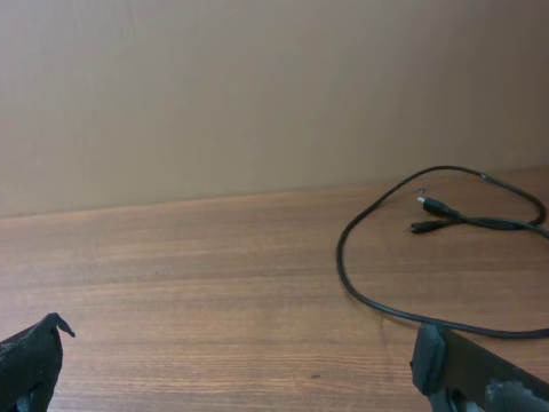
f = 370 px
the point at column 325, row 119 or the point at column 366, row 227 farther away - the point at column 325, row 119
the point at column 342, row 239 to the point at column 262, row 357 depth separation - 15cm
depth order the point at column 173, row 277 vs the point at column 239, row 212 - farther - the point at column 239, row 212
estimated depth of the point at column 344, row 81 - 56cm
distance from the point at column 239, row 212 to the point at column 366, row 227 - 19cm
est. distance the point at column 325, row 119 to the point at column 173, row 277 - 33cm
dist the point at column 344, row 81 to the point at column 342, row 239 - 24cm
